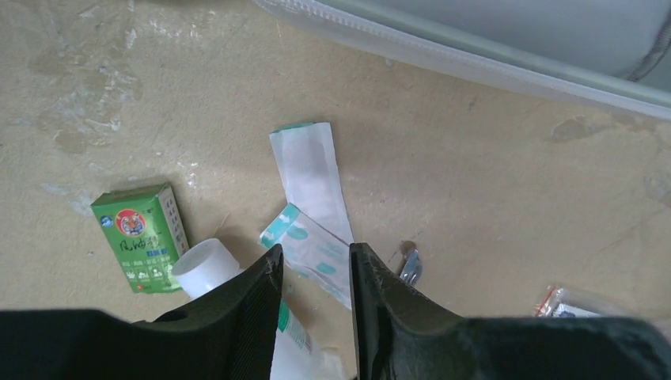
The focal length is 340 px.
Measured from the camera, the point at (31,262) is twenty centimetres away.
The vector from the point at (267,37) to the point at (394,143) has a length of eight centimetres.
Seen from the camera, the point at (356,232) lies at a depth of twenty-one centimetres.
Of the point at (267,37) and the point at (591,243), nearest the camera position is the point at (267,37).
Comparing the point at (394,143) and the point at (200,44), the more distant object is the point at (394,143).
The z-distance from the camera to the point at (252,55) is sixteen centimetres.
